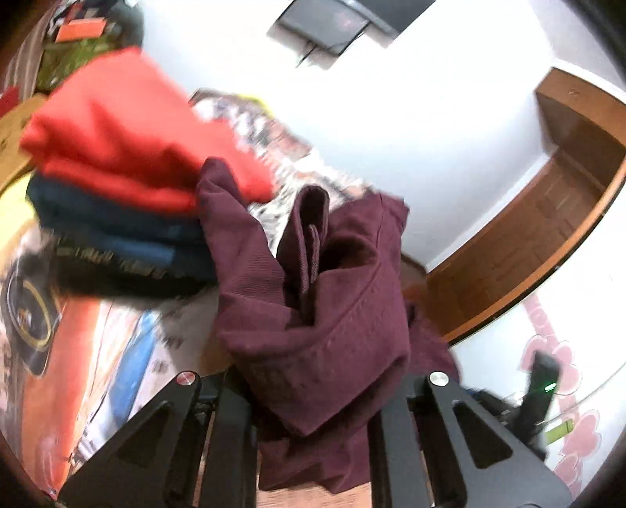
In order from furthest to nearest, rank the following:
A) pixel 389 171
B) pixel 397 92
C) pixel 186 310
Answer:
pixel 389 171 → pixel 397 92 → pixel 186 310

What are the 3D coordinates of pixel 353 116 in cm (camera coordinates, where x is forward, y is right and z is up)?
(125.9, 23.6, 80.9)

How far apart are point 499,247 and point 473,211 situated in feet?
1.331

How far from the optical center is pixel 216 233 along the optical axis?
0.105m

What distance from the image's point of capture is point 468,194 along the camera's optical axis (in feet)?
5.516

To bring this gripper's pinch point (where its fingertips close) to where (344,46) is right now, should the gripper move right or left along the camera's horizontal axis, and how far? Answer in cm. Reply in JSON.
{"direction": "right", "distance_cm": 15.5}

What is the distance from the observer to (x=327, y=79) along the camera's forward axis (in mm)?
1083

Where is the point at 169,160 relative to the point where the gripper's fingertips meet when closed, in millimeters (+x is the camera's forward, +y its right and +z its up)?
(10, -102, 100)

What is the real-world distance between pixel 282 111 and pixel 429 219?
143.9cm

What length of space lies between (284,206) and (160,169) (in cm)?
31.4

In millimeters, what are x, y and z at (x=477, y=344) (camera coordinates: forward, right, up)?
(1049, 919, -521)

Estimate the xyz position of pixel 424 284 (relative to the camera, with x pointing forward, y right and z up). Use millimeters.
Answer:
(2165, 1078, -313)

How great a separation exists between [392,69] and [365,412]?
1525 mm

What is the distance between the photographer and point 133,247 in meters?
0.171

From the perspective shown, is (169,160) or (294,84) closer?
(169,160)

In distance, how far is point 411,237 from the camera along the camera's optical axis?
2010 millimetres

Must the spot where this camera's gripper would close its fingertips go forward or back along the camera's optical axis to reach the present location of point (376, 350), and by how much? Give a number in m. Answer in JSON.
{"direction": "back", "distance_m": 0.064}

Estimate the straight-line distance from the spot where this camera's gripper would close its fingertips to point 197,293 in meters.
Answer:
0.208

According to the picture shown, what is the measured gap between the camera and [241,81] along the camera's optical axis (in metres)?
1.050

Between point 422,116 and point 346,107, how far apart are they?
49.6cm

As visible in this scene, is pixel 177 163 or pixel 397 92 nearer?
pixel 177 163

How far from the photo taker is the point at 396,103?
118.8 centimetres

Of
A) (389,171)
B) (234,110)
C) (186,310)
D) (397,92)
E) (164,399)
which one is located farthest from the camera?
(389,171)

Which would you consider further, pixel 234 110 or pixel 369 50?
pixel 369 50

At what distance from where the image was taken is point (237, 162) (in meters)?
0.185

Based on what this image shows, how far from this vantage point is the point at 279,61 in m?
0.987

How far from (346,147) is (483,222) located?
59.54 inches
